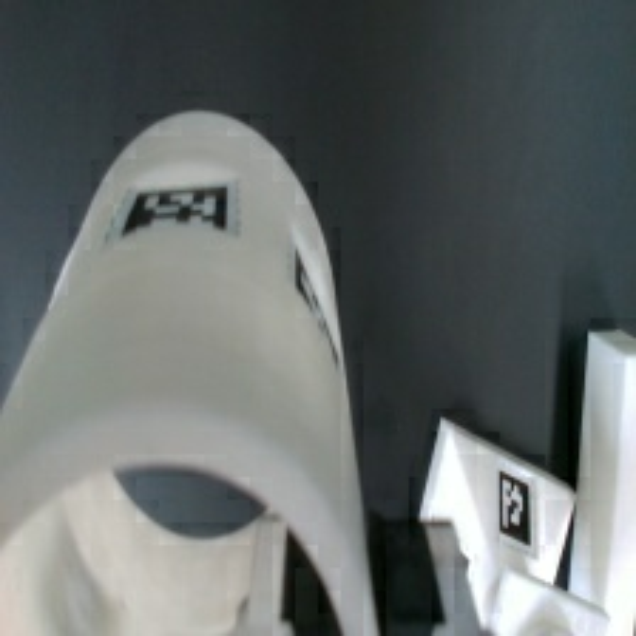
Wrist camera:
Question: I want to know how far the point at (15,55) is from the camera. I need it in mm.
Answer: 213 mm

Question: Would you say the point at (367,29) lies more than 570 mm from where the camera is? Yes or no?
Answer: no

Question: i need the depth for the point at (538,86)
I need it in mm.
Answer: 245 mm

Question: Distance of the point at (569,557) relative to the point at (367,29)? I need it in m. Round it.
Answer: 0.22 m

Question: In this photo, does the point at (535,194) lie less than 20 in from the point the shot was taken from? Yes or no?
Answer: yes

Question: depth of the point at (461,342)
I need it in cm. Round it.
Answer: 26 cm

